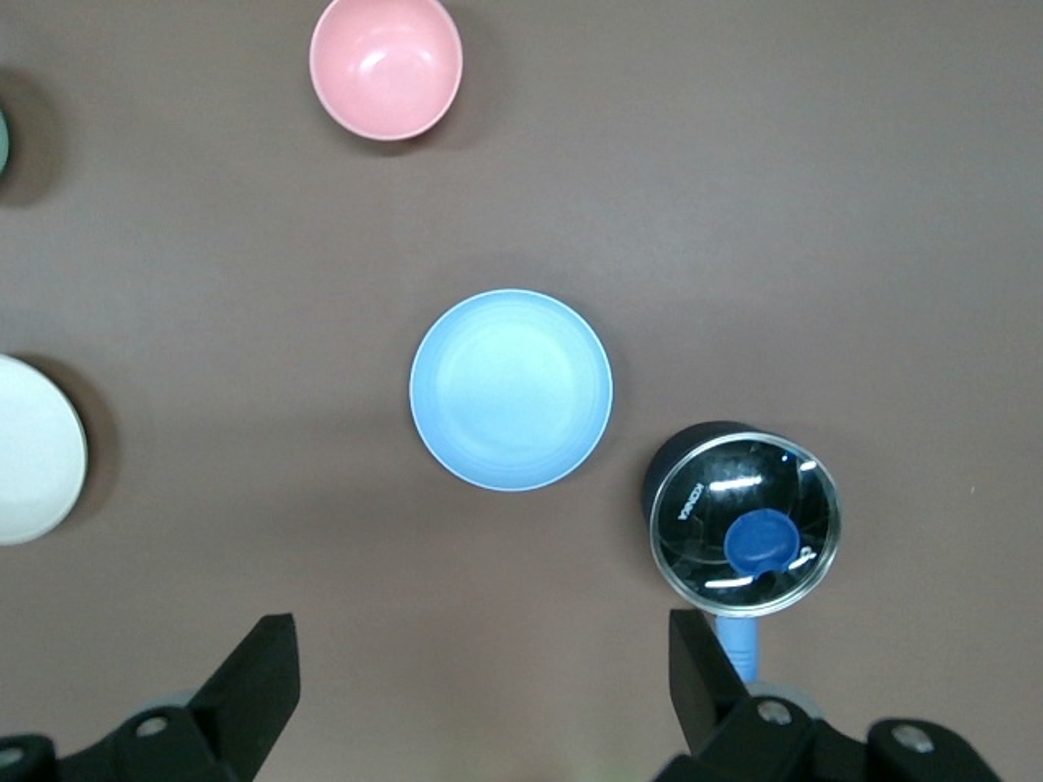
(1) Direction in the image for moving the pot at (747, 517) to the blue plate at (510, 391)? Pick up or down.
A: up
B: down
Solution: A
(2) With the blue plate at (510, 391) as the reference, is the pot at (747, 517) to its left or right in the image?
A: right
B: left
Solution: A
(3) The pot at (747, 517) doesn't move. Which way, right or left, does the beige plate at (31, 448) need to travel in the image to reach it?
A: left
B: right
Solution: B
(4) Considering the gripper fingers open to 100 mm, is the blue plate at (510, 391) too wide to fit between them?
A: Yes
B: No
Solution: A
